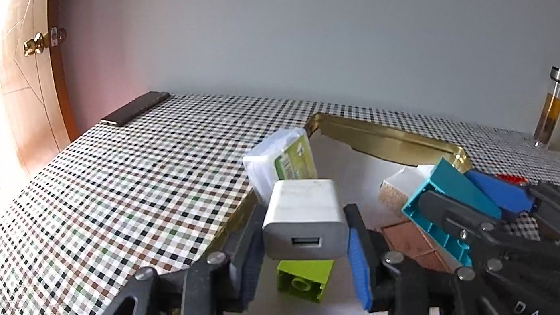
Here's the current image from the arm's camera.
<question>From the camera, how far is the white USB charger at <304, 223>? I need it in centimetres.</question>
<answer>9.7</answer>
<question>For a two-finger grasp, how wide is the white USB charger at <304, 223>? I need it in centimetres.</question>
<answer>3.4</answer>
